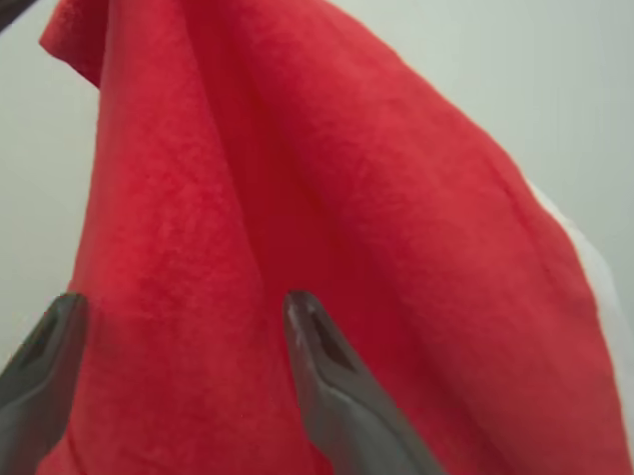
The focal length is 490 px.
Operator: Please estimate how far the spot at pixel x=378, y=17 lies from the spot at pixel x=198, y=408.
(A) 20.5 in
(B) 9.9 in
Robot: (A) 20.5 in
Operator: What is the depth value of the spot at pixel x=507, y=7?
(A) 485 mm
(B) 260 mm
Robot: (A) 485 mm
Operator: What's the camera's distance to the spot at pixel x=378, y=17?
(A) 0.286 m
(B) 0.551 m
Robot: (B) 0.551 m
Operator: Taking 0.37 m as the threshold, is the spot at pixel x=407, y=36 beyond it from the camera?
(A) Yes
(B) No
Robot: (A) Yes
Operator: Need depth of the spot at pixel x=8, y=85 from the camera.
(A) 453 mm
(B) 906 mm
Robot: (A) 453 mm
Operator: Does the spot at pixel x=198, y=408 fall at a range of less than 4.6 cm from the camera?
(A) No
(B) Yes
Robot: (A) No
